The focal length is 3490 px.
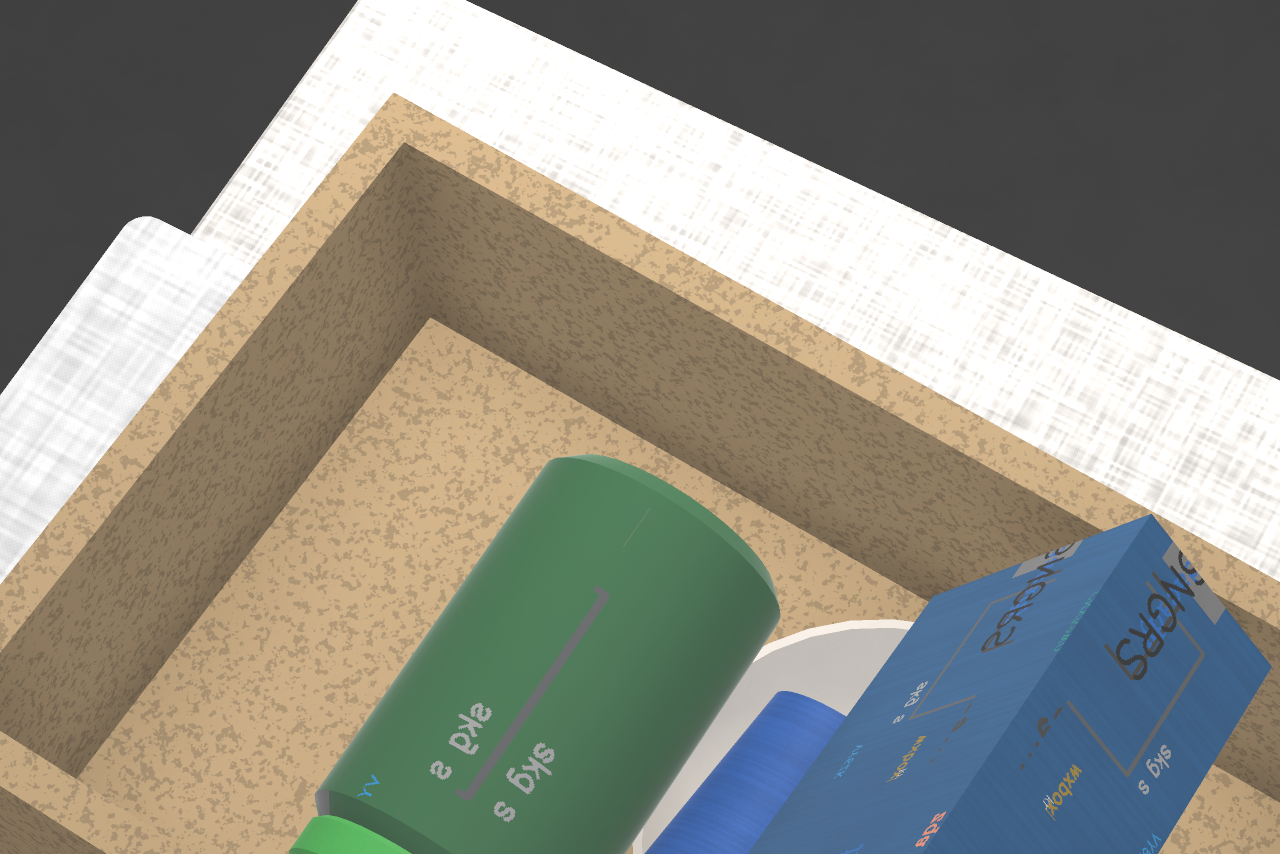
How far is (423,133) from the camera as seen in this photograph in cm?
112.8

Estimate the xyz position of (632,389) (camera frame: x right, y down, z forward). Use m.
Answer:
(-0.003, -0.013, 1.179)

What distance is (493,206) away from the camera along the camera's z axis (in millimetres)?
1127

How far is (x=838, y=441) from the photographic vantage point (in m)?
1.117

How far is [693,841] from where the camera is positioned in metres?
1.038

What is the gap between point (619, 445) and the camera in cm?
120.7

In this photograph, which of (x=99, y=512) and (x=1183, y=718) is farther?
(x=99, y=512)

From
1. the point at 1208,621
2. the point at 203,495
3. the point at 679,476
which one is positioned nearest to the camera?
the point at 1208,621

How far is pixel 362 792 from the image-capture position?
0.987 metres

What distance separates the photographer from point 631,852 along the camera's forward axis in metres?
1.139

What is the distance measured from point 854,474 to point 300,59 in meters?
1.311

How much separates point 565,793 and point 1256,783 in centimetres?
27.1

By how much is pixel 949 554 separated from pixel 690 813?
144mm

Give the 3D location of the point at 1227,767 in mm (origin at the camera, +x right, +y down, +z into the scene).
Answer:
(192, 112, 1144)

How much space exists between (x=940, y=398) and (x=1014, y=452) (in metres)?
0.029

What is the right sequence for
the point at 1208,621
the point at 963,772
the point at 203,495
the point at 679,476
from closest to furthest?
the point at 963,772 < the point at 1208,621 < the point at 203,495 < the point at 679,476

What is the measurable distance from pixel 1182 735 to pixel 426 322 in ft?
1.161

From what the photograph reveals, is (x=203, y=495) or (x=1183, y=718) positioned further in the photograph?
(x=203, y=495)

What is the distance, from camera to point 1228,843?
1.136 metres

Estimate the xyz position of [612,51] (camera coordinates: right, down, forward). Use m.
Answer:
(-0.019, -0.255, 2.377)

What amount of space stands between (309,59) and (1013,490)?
4.514 feet

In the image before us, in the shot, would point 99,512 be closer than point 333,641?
Yes

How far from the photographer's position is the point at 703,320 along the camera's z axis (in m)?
1.104
